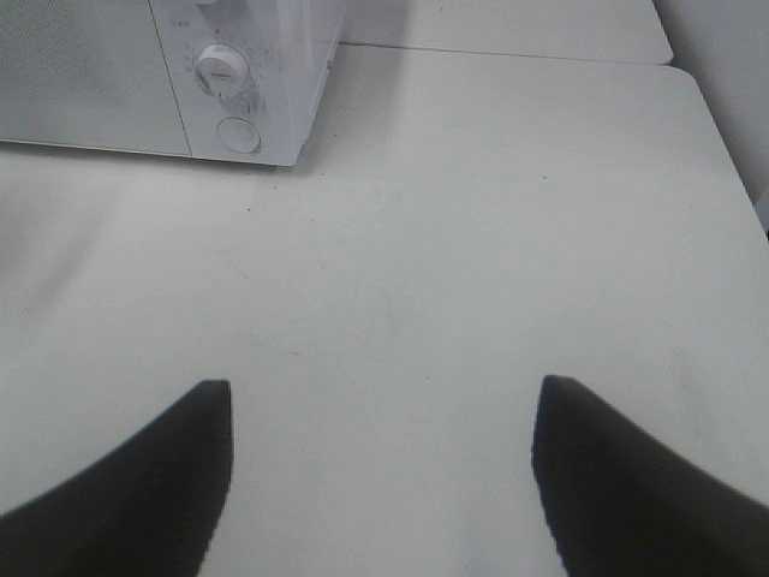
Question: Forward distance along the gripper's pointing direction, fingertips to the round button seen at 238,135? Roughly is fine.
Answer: The round button seen at 238,135 lies ahead of the gripper tips, along the gripper axis, by 41 cm.

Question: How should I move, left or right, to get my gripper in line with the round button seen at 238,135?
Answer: The round button seen at 238,135 is positioned to the gripper's left.

